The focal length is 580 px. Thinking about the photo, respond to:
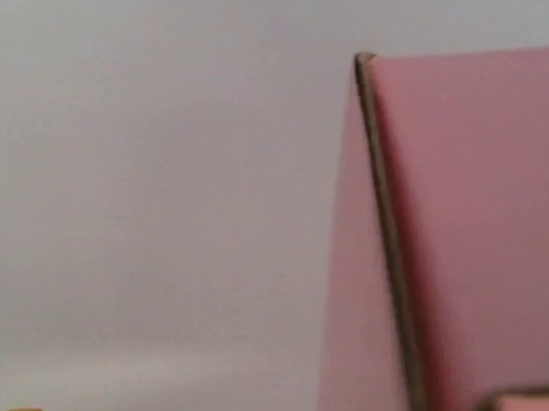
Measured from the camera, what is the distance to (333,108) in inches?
9.74

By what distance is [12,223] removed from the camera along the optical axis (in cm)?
19.8

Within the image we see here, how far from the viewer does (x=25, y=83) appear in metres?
0.215

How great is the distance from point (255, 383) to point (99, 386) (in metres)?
0.054

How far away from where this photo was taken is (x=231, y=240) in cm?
21.8

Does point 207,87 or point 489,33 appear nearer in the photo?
point 207,87

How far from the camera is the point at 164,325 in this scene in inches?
7.95

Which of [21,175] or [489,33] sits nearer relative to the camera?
[21,175]

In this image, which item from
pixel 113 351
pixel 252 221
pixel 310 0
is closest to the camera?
pixel 113 351

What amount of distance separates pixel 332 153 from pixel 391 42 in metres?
0.063

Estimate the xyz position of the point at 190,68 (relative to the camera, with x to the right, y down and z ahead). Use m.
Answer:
(-0.035, -0.055, 0.235)

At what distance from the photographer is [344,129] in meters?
0.244

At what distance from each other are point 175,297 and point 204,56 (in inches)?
3.94

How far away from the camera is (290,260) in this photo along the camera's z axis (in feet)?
0.728

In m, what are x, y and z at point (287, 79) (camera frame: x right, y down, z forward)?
(0.005, -0.053, 0.246)

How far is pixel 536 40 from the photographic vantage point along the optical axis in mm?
288

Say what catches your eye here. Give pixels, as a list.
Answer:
- raised pink wall (548,226)

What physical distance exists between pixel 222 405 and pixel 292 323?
0.039 m
